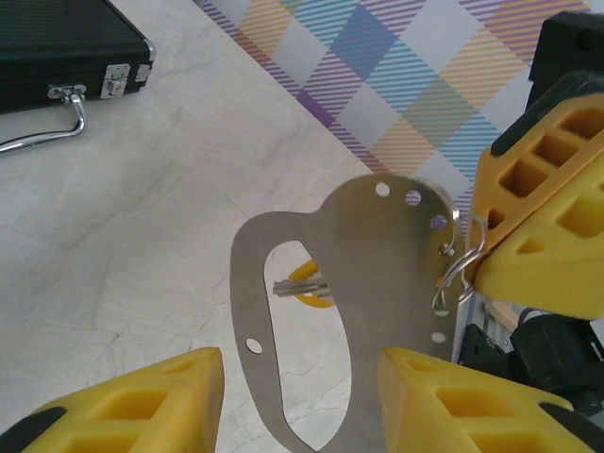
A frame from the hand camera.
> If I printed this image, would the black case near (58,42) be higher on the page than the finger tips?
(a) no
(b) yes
b
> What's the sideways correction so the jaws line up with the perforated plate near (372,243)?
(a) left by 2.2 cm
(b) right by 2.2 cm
b
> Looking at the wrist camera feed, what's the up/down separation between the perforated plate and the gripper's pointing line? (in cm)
Up by 1.9 cm.
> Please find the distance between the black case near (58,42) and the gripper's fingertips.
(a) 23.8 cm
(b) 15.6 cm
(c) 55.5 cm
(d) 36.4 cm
d
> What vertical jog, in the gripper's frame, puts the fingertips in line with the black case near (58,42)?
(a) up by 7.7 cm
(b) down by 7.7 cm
a
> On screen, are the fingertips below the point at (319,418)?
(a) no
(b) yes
a
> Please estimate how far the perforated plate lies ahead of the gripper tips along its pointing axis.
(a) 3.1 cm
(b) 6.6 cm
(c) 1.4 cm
a
